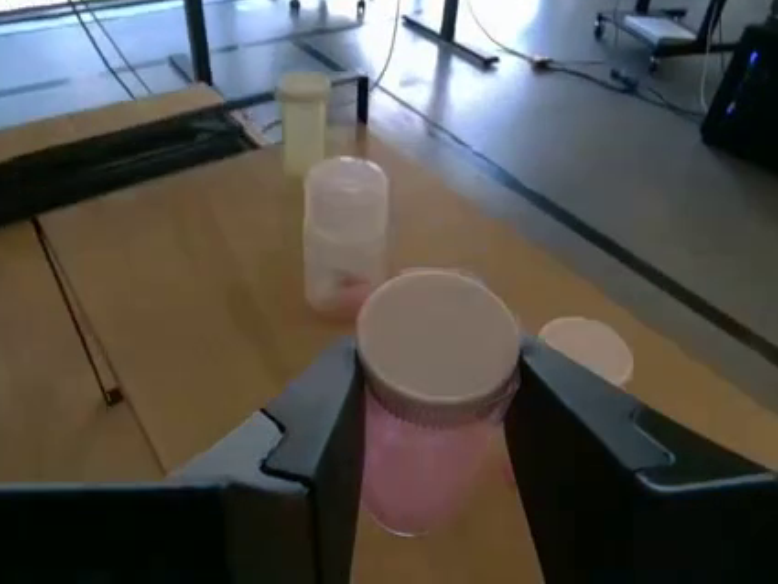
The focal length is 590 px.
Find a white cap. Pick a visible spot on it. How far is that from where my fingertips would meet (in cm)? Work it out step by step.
Where the fingertips would meet: at (440, 357), depth ≈ 10.9 cm
White cap: at (579, 337), depth ≈ 16.7 cm
Forward = object depth - fingertip depth = 16.7 - 10.9 = 5.8 cm
Right of the fingertips ≈ 4.5 cm
Down from the fingertips ≈ 0.5 cm
Straight-line distance = √(forward² + right² + down²) = √(5.8² + 4.5² + 0.5²) = 7.4 cm
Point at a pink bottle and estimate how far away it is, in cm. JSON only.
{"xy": [436, 324], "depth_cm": 9.4}
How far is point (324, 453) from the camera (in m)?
0.063
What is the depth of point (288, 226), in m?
0.300
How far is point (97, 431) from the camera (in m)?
0.368
